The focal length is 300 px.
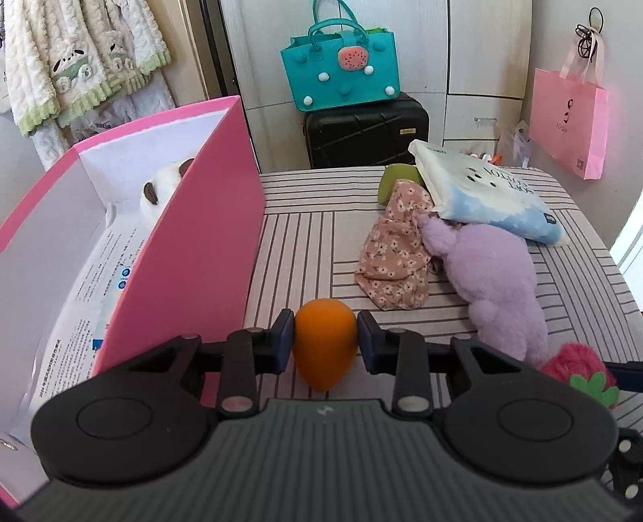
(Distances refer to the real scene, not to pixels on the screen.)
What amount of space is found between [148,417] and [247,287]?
0.17 metres

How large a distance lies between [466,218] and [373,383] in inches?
4.75

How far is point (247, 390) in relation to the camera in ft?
0.22

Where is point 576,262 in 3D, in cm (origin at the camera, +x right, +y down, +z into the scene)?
(22.6, 1.2, 19.7)

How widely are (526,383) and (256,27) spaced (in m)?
0.99

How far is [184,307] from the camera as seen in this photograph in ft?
0.39

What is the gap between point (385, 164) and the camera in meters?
0.83

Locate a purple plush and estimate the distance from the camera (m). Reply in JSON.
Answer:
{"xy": [494, 273], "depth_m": 0.160}

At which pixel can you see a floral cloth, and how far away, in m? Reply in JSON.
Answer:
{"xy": [396, 257], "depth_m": 0.188}

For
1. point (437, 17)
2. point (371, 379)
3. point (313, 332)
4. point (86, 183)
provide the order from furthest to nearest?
point (437, 17) > point (86, 183) > point (371, 379) > point (313, 332)

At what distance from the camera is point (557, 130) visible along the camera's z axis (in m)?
0.62

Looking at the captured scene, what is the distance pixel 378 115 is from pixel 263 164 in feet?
1.65

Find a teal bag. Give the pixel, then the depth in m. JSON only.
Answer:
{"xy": [342, 68], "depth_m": 0.670}

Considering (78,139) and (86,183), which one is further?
(78,139)

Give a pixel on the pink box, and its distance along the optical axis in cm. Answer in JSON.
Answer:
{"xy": [193, 257], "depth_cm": 13.0}

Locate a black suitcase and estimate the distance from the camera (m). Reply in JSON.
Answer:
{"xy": [365, 133], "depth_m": 0.762}

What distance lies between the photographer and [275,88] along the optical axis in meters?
0.86

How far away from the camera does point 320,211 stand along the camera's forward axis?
26.8cm

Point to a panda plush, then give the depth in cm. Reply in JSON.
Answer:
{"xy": [160, 188], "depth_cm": 19.8}

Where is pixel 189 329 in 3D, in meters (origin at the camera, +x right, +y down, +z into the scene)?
(-0.059, 0.036, 0.120)

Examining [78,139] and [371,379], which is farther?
[78,139]

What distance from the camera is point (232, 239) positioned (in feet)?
0.61

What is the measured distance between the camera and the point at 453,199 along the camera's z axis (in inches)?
7.12
